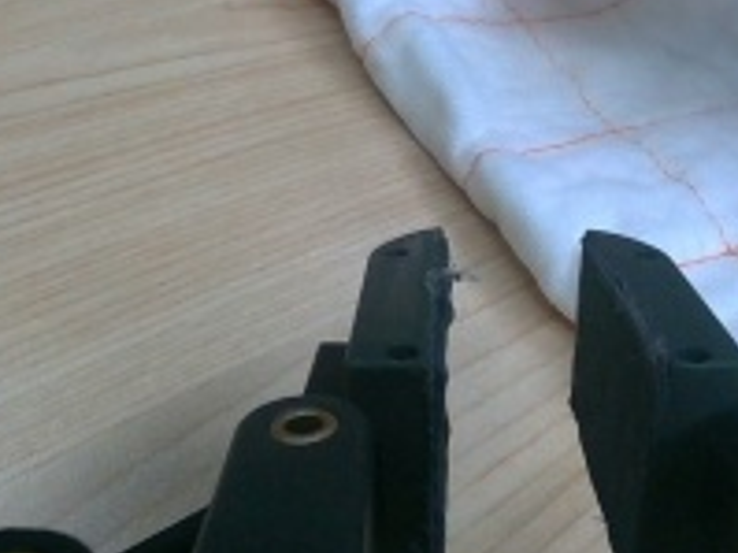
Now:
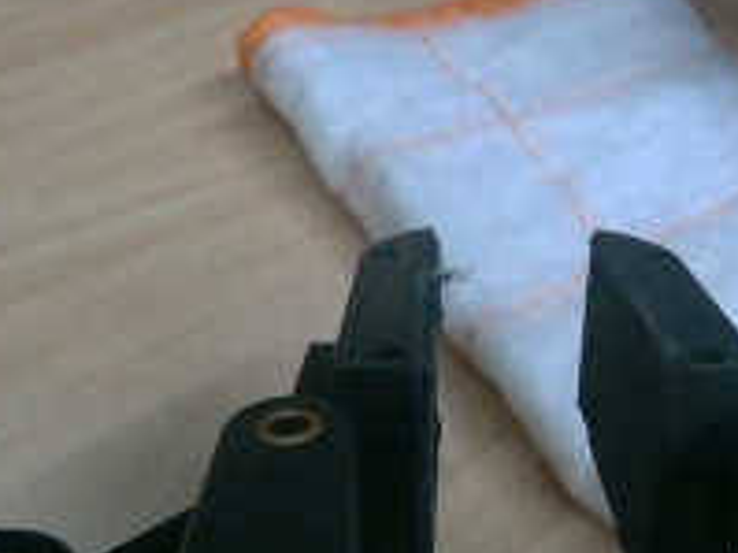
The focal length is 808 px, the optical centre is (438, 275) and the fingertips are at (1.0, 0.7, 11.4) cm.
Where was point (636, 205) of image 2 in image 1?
[635, 97]
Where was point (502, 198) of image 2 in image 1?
[517, 72]
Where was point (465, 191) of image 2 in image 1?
[485, 61]
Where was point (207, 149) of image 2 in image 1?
[246, 19]
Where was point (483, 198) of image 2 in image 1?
[502, 69]
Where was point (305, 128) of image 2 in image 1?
out of view
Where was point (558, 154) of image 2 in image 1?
[566, 51]
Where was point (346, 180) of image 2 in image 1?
[377, 45]
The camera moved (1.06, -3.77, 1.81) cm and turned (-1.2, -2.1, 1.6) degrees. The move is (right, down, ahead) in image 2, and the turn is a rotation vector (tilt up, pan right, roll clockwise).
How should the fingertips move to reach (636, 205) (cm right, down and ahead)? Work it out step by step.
Match in image 1: (635, 97)
Lens distortion: small
Without the rotation = (635, 97) rotated by (1.2, 2.1, -1.6) degrees = (662, 71)
Parallax in y = 71 − 205 = -134 px
Pixels from centre = 71 − 275 = -204 px
Depth = (focal length × move down − pixels from centre × move ahead) ÷ parallax = (808 × (-3.77) − (-204) × 1.81) ÷ (-134) = (-3046.16 − (-369.24)) ÷ (-134) = -2676.92 ÷ (-134) = 20.0 cm
Right of the camera = (x − centre x) × depth ÷ focal length = (636 − 438) × 20.0 ÷ 808 = 4.9 cm
Down from the camera = (y − centre y) × depth ÷ focal length = (205 − 275) × 20.0 ÷ 808 = -1.7 cm
Offset = (right, down, depth) − fingertips = (4.9, -1.7, 20.0) − (1.0, 0.7, 11.4) = (3.9, -2.4, 8.6) cm
Would the fingertips close on that exact spot? no
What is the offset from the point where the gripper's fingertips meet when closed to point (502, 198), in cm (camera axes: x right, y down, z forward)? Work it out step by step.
Match in image 1: (517, 72)
Lens distortion: small
Without the rotation = (517, 72) rotated by (1.2, 2.1, -1.6) degrees = (542, 50)
Parallax in y = 50 − 198 = -148 px
Pixels from centre = 50 − 275 = -225 px
Depth = (focal length × move down − pixels from centre × move ahead) ÷ parallax = (808 × (-3.77) − (-225) × 1.81) ÷ (-148) = (-3046.16 − (-407.25)) ÷ (-148) = -2638.91 ÷ (-148) = 17.8 cm
Right of the camera = (x − centre x) × depth ÷ focal length = (502 − 438) × 17.8 ÷ 808 = 1.4 cm
Down from the camera = (y − centre y) × depth ÷ focal length = (198 − 275) × 17.8 ÷ 808 = -1.7 cm
Offset = (right, down, depth) − fingertips = (1.4, -1.7, 17.8) − (1.0, 0.7, 11.4) = (0.4, -2.4, 6.4) cm
Would the fingertips close on that exact spot? no
